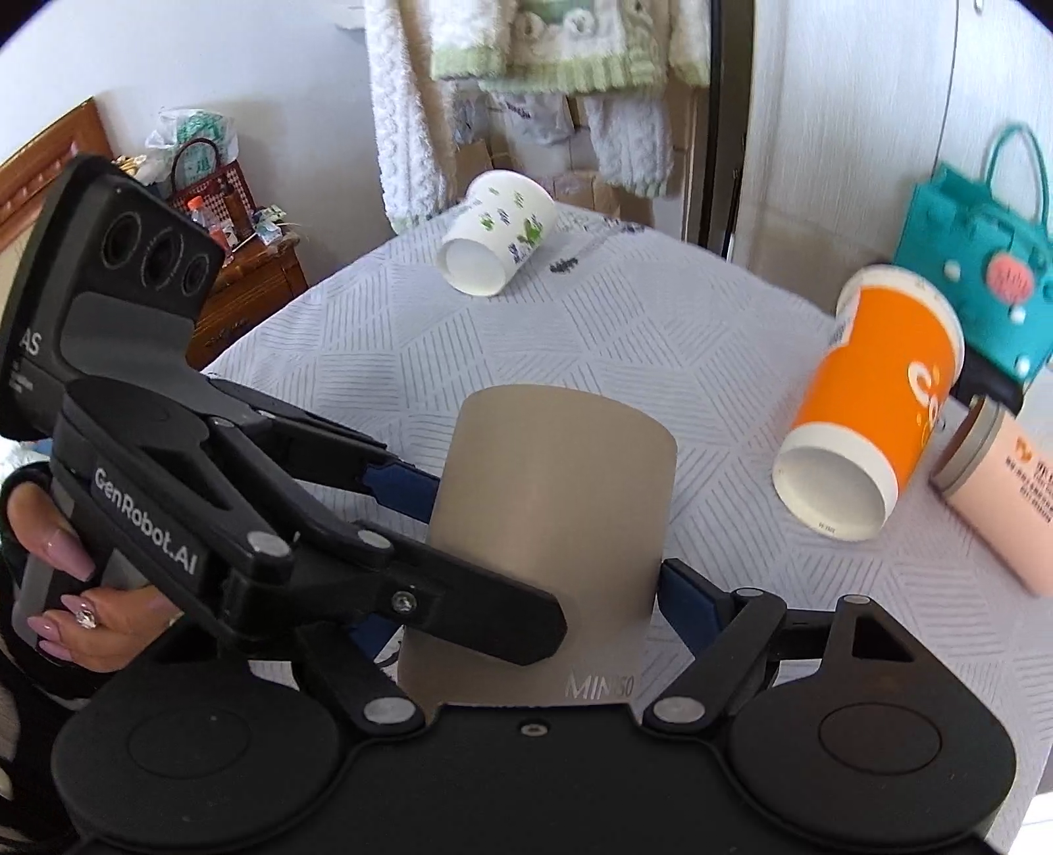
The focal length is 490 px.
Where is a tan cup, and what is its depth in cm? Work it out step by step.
Pixel: (557, 482)
Opposite edges: (429, 540), (656, 581)
Apparent size = sqrt((656 - 429)^2 + (581 - 540)^2) = 231 px
True size: about 5.9 cm
Distance = focal length * true size / apparent size = 490 * 5.9 / 231 = 12.5 cm
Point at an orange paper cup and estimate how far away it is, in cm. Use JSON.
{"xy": [864, 423], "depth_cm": 16.2}
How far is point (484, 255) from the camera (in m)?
0.29
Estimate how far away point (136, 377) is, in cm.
11.5
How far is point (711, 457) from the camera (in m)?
0.23
